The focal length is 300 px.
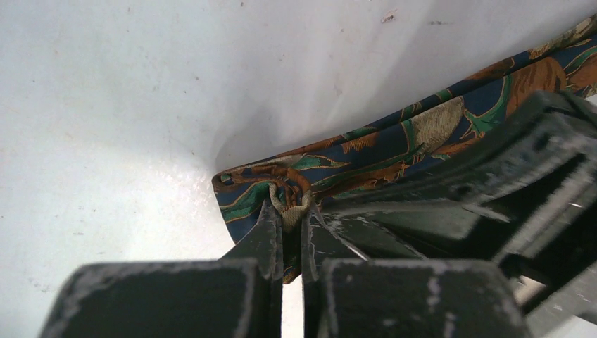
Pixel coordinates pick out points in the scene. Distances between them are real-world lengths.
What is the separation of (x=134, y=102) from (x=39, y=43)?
3.6 cm

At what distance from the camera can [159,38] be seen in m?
0.125

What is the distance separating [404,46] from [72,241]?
20.0 centimetres

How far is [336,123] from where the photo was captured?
17.0 cm

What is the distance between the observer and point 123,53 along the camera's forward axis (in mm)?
123

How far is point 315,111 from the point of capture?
0.534 ft

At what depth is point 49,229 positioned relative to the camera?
144mm

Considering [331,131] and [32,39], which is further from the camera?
[331,131]

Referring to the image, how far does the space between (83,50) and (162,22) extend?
0.033 metres

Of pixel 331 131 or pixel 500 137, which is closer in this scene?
pixel 500 137

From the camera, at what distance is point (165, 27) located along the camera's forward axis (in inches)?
4.88

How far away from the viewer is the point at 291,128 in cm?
16.3

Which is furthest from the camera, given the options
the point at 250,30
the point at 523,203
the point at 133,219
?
the point at 133,219

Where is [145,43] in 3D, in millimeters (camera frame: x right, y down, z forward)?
(-64, -52, 124)

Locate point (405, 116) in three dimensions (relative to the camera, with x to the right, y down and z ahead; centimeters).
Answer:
(6.1, -3.1, 17.5)

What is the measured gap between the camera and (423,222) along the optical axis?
5.38 inches

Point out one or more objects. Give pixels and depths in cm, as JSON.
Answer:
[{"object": "small roll", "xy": [281, 184], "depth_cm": 14.8}]

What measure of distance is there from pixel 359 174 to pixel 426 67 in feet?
0.240
